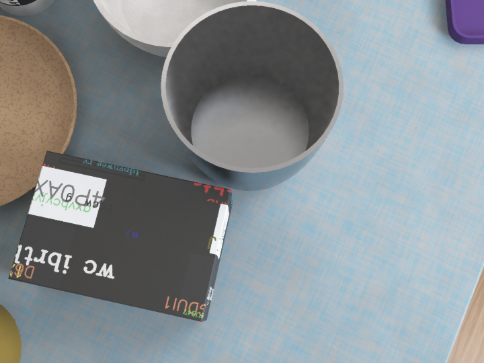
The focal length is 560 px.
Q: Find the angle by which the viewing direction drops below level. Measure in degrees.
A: 77 degrees
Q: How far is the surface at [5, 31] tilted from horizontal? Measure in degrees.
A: 25 degrees
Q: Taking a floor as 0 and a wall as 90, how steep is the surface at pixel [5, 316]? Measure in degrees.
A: 90 degrees
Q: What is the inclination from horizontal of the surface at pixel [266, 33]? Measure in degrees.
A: 87 degrees
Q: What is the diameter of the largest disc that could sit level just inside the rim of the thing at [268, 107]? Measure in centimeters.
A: 10.0 centimetres
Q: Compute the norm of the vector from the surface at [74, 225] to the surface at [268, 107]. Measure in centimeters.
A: 16.2 centimetres
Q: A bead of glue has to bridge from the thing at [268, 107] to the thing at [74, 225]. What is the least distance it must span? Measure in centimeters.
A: 0.4 centimetres
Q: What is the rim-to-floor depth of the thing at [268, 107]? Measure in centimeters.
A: 8.6 centimetres
